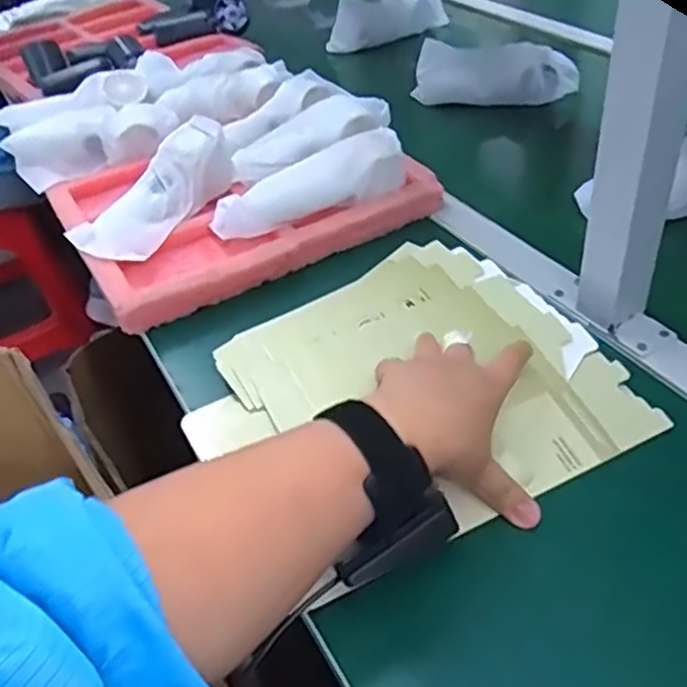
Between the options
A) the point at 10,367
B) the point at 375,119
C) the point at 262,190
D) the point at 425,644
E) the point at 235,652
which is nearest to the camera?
the point at 235,652

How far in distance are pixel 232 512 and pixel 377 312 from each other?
27.2 centimetres

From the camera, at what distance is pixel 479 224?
0.686 m

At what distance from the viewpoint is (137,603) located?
26.5 centimetres

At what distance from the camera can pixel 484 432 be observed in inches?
15.98

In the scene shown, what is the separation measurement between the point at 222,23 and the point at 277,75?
0.332 m

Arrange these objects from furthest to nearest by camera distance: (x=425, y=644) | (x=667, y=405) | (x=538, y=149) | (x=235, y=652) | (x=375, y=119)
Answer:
(x=538, y=149) > (x=375, y=119) > (x=667, y=405) > (x=425, y=644) > (x=235, y=652)

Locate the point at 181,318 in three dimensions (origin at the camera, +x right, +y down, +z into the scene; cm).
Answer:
(-14.0, -2.2, 60.1)

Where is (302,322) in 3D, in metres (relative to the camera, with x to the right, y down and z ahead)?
(-0.032, -0.017, 0.552)

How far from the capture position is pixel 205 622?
0.989 ft

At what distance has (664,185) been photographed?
1.548ft

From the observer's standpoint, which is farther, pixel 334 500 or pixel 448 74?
pixel 448 74

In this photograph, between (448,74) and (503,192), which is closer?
(448,74)

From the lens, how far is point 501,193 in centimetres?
101.8

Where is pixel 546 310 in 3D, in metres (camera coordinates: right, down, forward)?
(0.156, -0.025, 0.528)

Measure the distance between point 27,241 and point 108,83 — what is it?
74.2 centimetres

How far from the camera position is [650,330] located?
20.76 inches

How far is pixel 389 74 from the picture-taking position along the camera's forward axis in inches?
42.63

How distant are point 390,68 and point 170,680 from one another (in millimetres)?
997

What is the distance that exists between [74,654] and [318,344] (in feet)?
1.038

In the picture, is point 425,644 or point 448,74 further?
point 448,74

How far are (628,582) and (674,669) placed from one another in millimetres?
50

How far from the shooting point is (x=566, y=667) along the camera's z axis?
39.9 cm
